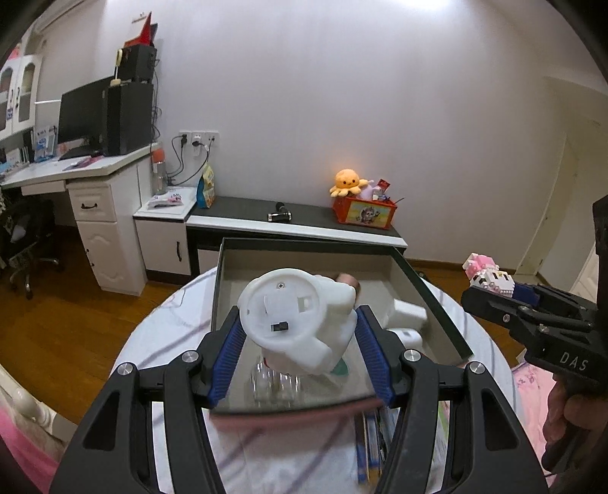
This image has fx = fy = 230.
1. How broad is the white plastic toy at <296, 315> (centimeters)? Use a full sentence.
The physical width of the white plastic toy at <296, 315> comes out to 5.5 cm.
2. Tell me how far it is between the white plastic toy at <296, 315> and the dark-rimmed pink box at <429, 300>. [centimeters] Use a full sentence.
The direct distance between the white plastic toy at <296, 315> and the dark-rimmed pink box at <429, 300> works out to 27.0 cm.
3. Which is more close to camera, the white plastic toy at <296, 315> or the low cabinet at <296, 224>? Use a full sentence.
Looking at the white plastic toy at <296, 315> and the low cabinet at <296, 224>, the camera sits closer to the white plastic toy.
4. For this image, determine the depth of the dark-rimmed pink box at <429, 300>. [centimeters] Use a full sentence.
Measured from the camera, the dark-rimmed pink box at <429, 300> is 28.7 cm away.
